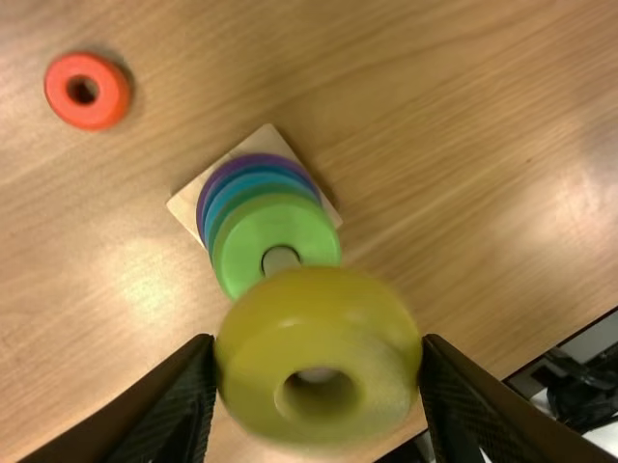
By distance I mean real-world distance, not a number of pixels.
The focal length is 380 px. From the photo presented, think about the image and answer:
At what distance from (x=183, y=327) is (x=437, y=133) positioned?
23.7 cm

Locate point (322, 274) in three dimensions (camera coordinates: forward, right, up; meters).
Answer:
(0.087, 0.002, -0.010)

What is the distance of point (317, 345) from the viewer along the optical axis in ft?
0.262

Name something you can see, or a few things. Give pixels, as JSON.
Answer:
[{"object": "peg", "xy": [281, 258]}, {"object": "light green ring", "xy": [275, 231]}, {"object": "orange ring", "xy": [88, 92]}, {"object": "yellow ring", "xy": [319, 300]}]

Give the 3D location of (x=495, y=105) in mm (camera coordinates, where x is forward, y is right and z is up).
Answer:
(290, 142, 96)

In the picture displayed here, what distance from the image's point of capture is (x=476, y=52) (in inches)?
10.93

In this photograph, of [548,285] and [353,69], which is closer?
[353,69]

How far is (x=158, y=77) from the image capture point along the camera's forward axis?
0.773 feet

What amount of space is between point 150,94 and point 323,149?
118 mm

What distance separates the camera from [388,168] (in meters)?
0.282

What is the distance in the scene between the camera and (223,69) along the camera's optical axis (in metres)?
0.243

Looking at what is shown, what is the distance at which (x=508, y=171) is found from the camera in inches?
12.01

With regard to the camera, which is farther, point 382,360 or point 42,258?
point 42,258

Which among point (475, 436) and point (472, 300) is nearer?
point (475, 436)

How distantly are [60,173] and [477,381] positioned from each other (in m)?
0.259

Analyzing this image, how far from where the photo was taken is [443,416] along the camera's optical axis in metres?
0.061

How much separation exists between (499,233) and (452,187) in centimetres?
6.3

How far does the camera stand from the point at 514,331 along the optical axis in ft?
1.120
